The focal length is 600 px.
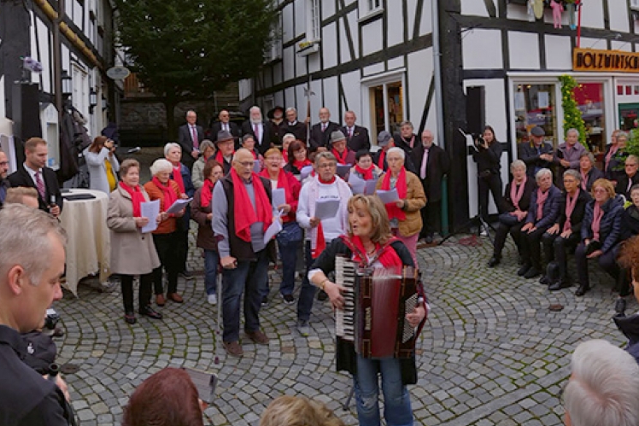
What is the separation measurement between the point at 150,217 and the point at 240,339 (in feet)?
5.18

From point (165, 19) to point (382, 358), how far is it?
1751 cm

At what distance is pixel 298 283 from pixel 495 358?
3229 mm

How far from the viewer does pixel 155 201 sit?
6.42 m

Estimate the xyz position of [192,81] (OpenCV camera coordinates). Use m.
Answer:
(-4.22, -4.39, 20.01)

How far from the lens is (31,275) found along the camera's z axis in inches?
73.2

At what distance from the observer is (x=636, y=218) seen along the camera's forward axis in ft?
23.2

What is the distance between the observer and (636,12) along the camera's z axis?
1333 centimetres

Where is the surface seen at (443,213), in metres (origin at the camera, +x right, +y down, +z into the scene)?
(2.15, -0.01, 10.41)

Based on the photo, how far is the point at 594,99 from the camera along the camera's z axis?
12558 millimetres

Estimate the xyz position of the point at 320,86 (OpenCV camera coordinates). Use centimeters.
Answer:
(4, -335, 1581)

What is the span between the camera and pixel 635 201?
7084mm

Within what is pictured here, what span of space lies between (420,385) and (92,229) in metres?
4.77

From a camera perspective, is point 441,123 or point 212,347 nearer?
point 212,347

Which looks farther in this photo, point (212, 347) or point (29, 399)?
point (212, 347)

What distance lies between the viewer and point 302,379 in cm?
521

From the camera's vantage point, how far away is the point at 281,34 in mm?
19157

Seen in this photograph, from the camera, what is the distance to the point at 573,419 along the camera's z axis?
174 centimetres

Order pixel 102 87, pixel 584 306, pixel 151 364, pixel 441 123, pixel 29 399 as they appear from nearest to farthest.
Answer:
1. pixel 29 399
2. pixel 151 364
3. pixel 584 306
4. pixel 441 123
5. pixel 102 87

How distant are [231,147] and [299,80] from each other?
957 cm

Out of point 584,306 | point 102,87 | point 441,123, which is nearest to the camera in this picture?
point 584,306

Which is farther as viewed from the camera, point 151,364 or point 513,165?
point 513,165

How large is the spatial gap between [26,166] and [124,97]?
73.4 ft
